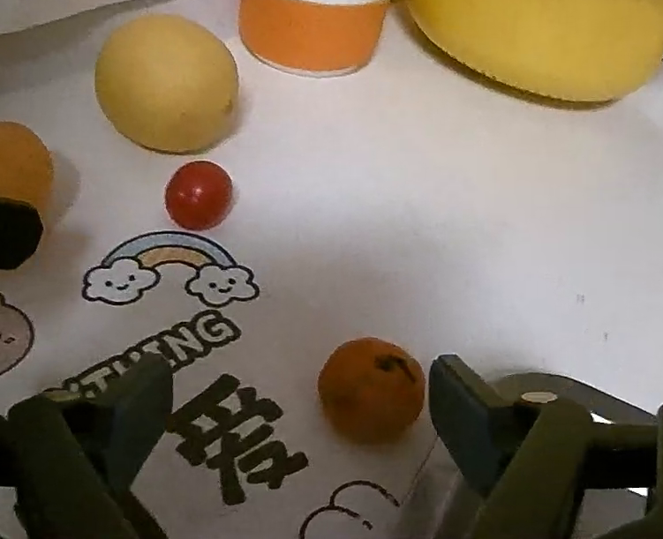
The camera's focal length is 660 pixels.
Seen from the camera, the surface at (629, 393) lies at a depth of 9 in.
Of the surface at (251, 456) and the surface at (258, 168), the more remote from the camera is the surface at (258, 168).
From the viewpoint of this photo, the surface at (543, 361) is 9 in away.
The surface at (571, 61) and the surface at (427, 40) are 4 in apart.
